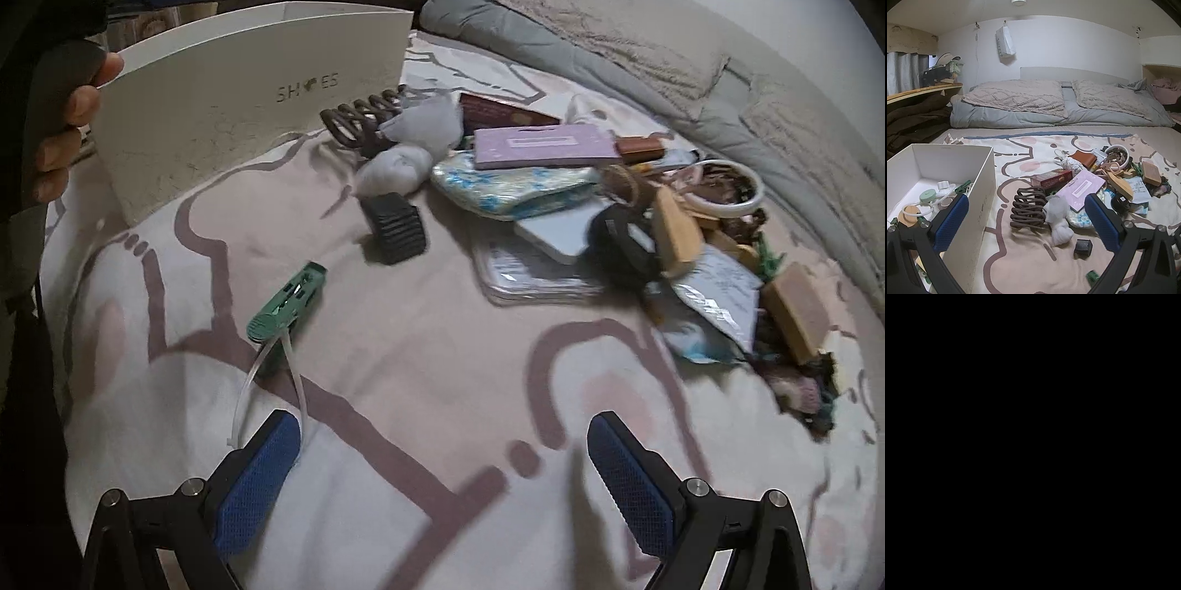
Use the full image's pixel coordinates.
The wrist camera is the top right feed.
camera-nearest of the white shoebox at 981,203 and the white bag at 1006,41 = The white shoebox.
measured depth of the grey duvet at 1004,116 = 806 mm.
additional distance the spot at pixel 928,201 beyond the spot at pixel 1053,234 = 47 mm.
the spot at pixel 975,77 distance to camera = 1092 mm.
